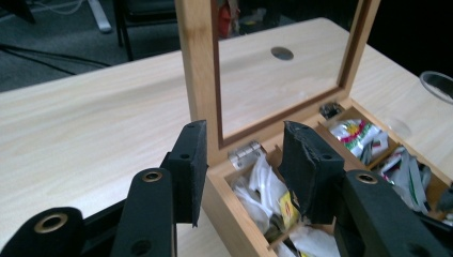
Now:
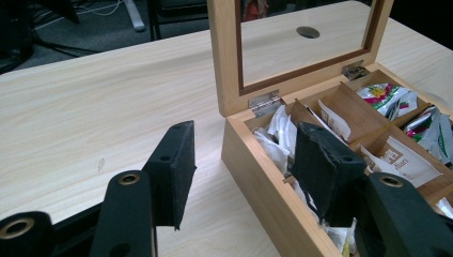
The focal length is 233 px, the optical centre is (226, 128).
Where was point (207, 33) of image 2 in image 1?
[179, 55]
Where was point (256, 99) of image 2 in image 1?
[236, 149]
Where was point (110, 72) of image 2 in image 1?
[73, 104]
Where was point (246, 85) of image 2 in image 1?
[225, 137]
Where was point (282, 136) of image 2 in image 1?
[264, 192]
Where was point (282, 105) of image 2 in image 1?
[263, 154]
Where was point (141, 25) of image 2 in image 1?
[107, 26]
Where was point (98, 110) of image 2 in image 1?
[60, 153]
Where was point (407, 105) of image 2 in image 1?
[379, 144]
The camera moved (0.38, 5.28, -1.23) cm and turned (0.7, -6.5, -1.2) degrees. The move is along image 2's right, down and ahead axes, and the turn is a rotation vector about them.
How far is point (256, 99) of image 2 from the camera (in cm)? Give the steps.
Same point in image 1: (236, 149)
Lens distortion: small
Without the rotation = (236, 149) rotated by (-0.7, 6.5, 1.2) degrees = (262, 153)
Parallax in y = 153 − 99 = 54 px
Pixels from centre = 153 − 128 = 25 px
Depth = (focal length × move down − pixels from centre × move ahead) ÷ parallax = (233 × 5.28 − 25 × (-1.23)) ÷ 54 = (1230.24 − (-30.75)) ÷ 54 = 1260.99 ÷ 54 = 23.4 cm
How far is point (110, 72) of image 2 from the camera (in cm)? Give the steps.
Same point in image 1: (73, 104)
Lens distortion: small
Without the rotation = (73, 104) rotated by (-0.7, 6.5, 1.2) degrees = (109, 106)
Parallax in y = 106 − 72 = 34 px
Pixels from centre = 106 − 128 = -22 px
Depth = (focal length × move down − pixels from centre × move ahead) ÷ parallax = (233 × 5.28 − (-22) × (-1.23)) ÷ 34 = (1230.24 − 27.06) ÷ 34 = 1203.18 ÷ 34 = 35.4 cm
